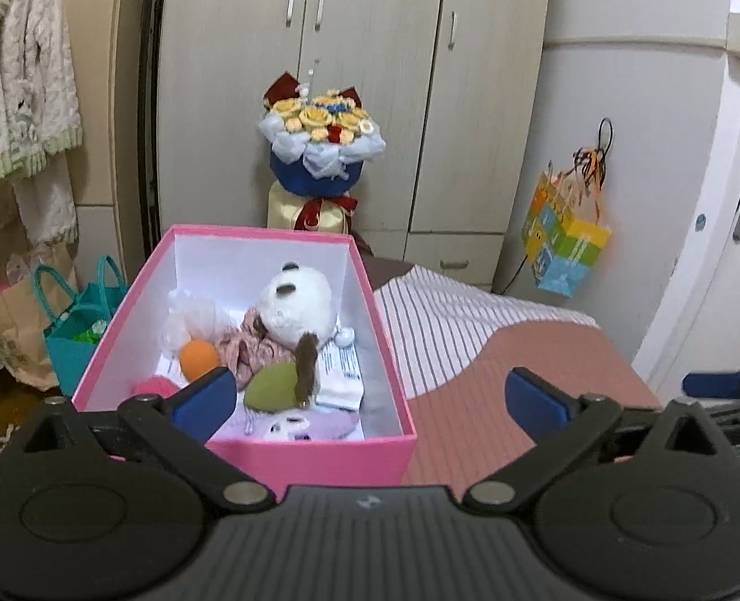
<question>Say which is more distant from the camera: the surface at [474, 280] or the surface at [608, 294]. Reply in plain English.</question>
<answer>The surface at [474, 280].</answer>
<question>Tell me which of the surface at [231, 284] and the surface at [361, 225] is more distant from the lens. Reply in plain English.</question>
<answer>The surface at [361, 225] lies farther out.</answer>
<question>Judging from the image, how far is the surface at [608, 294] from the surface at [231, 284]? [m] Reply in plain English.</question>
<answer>0.813 m or so.</answer>
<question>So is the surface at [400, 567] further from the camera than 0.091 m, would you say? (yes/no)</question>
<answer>no</answer>
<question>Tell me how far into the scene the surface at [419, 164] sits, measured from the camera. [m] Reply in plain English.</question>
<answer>Its depth is about 1.122 m.</answer>
